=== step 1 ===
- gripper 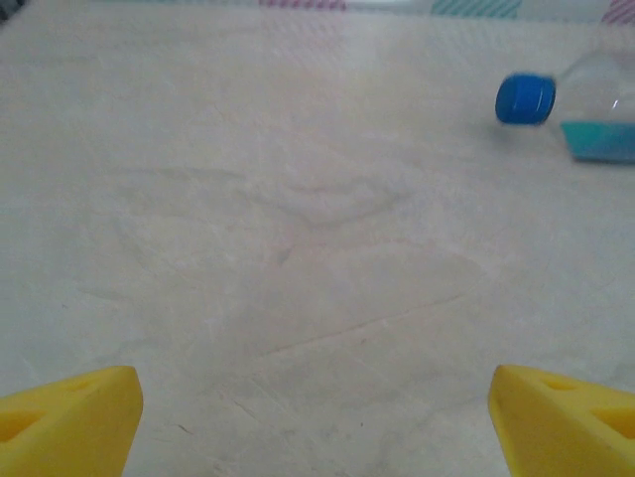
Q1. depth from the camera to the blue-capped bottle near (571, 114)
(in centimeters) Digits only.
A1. 27.7

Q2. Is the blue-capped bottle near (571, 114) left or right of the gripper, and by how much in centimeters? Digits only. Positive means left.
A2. -18.6

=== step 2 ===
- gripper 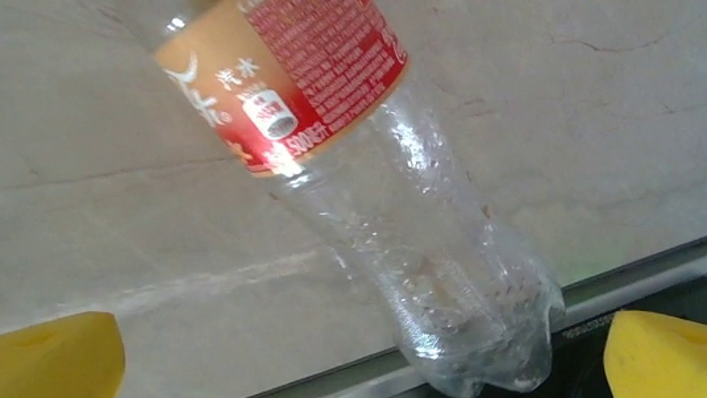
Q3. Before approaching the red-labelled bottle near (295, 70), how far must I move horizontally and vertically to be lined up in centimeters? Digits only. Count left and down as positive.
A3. 1.7, -3.2

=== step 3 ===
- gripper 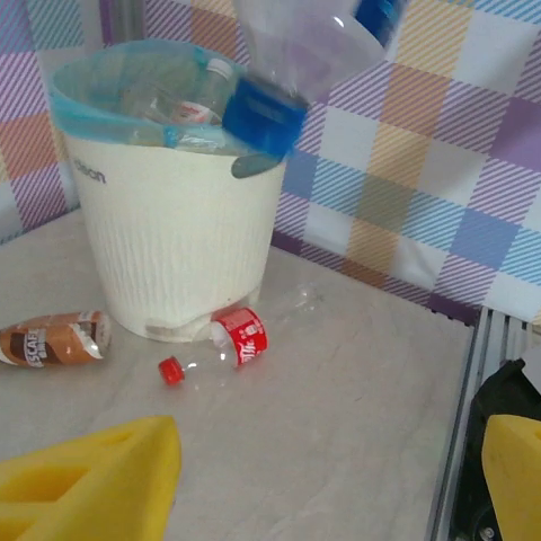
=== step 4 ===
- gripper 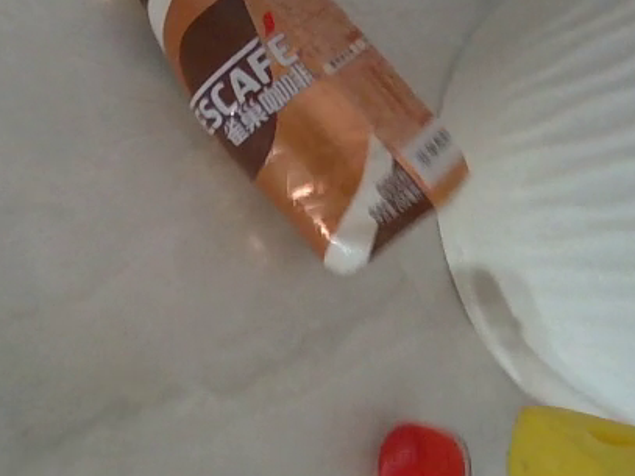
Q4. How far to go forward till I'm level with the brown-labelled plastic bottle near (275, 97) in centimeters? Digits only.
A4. 10.6

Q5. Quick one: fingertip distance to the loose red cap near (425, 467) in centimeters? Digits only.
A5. 14.0

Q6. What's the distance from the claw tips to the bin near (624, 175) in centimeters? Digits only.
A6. 14.3

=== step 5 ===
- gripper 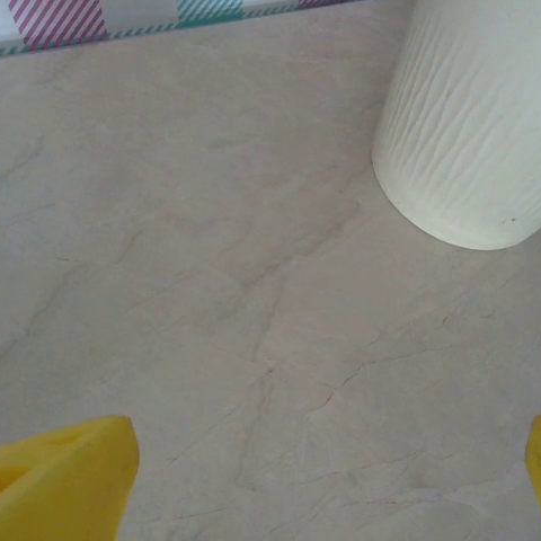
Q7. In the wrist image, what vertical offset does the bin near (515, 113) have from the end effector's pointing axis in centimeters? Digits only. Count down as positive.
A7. -3.6

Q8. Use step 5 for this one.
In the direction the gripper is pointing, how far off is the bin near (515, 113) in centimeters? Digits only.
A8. 27.0

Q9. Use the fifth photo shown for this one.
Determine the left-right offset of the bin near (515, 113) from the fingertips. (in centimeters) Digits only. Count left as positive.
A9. -13.6

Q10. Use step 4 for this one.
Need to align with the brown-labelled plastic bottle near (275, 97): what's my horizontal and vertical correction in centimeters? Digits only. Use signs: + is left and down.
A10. -1.0, -2.3

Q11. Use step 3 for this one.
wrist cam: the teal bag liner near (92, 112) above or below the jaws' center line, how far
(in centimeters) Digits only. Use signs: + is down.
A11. -2.9

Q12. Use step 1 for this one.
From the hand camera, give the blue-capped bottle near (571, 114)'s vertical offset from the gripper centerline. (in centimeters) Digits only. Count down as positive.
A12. -3.1

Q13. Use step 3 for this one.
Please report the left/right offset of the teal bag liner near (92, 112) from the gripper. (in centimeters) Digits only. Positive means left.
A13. 21.0

